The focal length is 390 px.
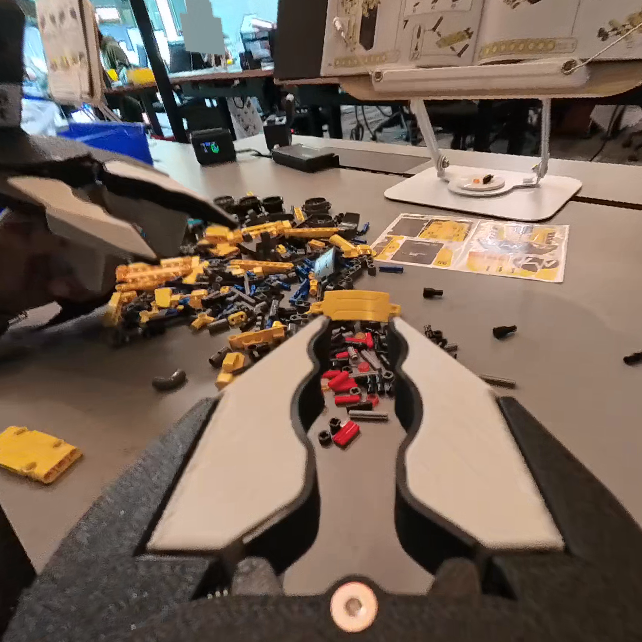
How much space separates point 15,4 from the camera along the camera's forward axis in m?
0.268

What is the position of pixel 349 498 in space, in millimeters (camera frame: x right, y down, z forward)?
(15, 91, 189)

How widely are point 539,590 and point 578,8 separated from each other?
454 millimetres

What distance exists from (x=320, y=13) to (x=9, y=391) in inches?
19.74

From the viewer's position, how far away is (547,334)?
0.267 meters

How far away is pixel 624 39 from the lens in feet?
1.061

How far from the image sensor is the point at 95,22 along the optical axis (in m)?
1.188

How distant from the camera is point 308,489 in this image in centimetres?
7.1

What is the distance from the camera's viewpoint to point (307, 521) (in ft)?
0.226

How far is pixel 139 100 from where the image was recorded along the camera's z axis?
448.4 cm

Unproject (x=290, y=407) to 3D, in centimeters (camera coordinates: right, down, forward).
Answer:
(-0.7, 2.1, 9.1)

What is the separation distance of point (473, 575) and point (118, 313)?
0.381 meters

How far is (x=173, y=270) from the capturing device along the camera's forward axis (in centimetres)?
42.8

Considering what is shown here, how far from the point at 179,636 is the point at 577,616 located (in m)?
0.053

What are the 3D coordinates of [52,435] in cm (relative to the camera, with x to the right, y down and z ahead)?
(-16.6, 7.5, 26.2)

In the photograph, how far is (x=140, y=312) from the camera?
37.0 cm
